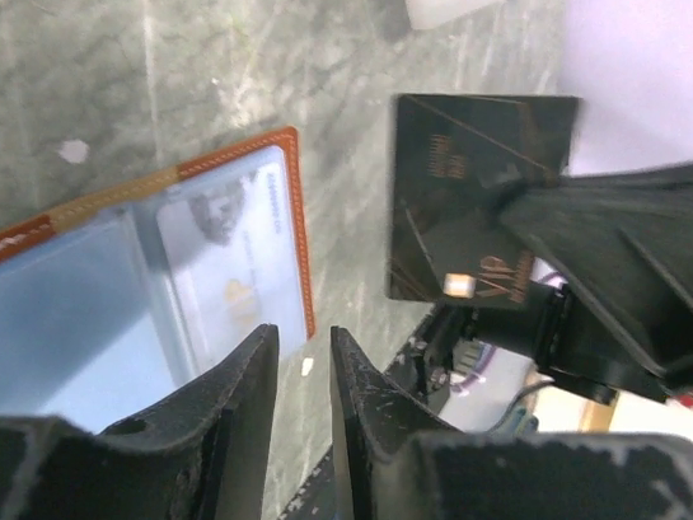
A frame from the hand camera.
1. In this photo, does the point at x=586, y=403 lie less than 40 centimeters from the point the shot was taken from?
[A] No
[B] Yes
[A] No
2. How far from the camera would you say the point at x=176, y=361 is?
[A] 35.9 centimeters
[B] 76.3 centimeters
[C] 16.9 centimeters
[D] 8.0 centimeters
[C] 16.9 centimeters
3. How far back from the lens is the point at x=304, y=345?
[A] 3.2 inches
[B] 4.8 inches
[B] 4.8 inches
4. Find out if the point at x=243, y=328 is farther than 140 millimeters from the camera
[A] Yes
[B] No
[A] Yes
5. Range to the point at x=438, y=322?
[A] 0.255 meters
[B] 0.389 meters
[B] 0.389 meters
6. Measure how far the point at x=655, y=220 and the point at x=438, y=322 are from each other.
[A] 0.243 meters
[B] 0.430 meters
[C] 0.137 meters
[A] 0.243 meters
